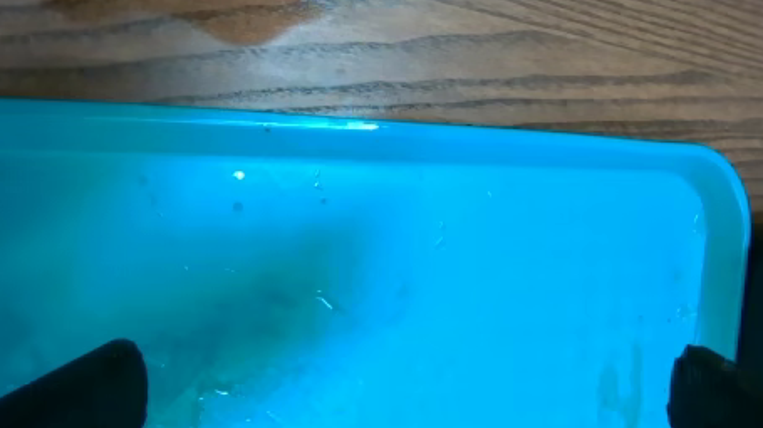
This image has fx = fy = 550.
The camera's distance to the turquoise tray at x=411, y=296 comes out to 8.8 in.
